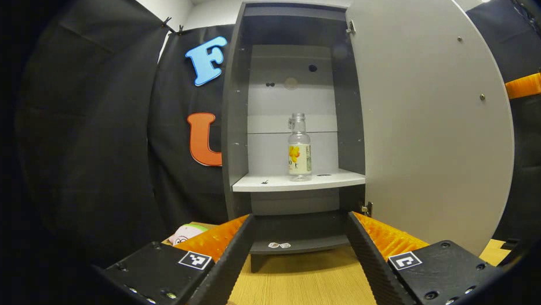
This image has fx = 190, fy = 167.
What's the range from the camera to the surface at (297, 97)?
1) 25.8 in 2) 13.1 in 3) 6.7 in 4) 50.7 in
1)

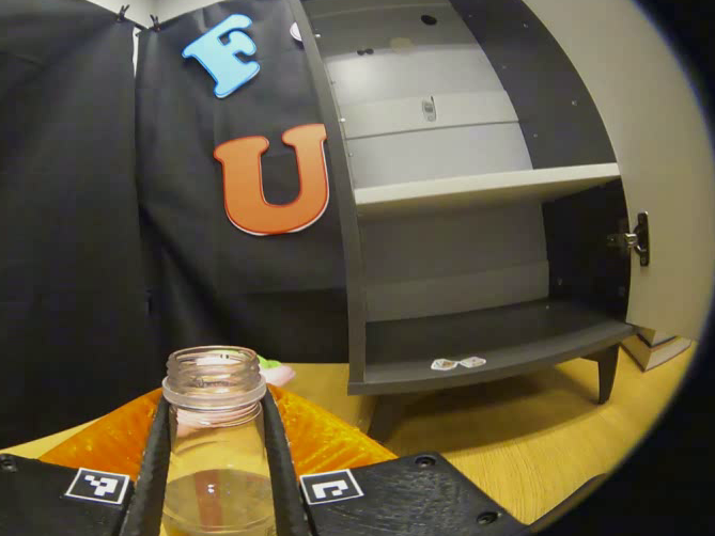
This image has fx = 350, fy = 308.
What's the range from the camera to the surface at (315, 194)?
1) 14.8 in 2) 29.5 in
2)

